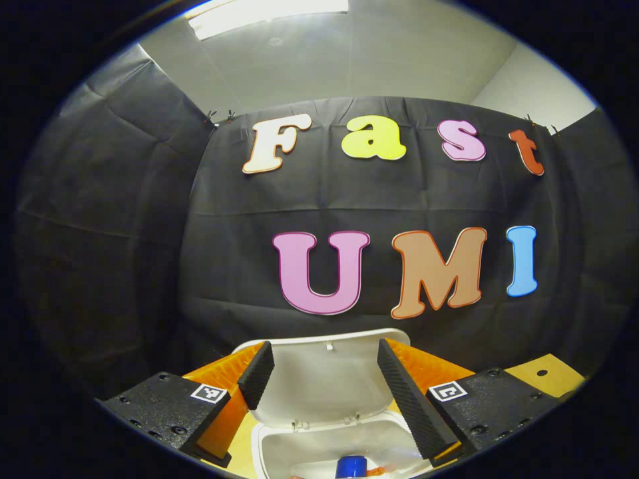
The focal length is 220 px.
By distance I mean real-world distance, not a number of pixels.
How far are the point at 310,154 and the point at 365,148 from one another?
0.626 ft

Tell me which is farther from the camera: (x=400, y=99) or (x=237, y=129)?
(x=237, y=129)

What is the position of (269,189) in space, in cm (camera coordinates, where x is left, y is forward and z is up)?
(17.1, 68.9, 19.5)

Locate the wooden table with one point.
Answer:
[551, 374]

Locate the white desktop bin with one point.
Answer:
[328,442]

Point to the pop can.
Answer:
(353, 468)

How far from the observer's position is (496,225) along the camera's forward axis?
1.657ft

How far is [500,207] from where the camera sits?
0.50 meters

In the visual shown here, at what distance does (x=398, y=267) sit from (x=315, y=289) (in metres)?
0.26

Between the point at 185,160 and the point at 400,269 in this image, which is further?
the point at 185,160

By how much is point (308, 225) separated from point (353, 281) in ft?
0.77

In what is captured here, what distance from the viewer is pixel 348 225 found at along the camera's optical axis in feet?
2.02

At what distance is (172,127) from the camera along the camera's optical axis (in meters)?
0.52

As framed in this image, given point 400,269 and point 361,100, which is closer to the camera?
point 400,269

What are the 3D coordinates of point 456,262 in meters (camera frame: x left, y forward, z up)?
(-0.408, 0.530, -0.077)

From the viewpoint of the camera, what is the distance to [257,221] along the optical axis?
2.244 feet

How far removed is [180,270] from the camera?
0.70m

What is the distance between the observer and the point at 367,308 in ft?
1.94

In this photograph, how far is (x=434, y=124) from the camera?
58.9 cm

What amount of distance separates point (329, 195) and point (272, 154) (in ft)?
0.99
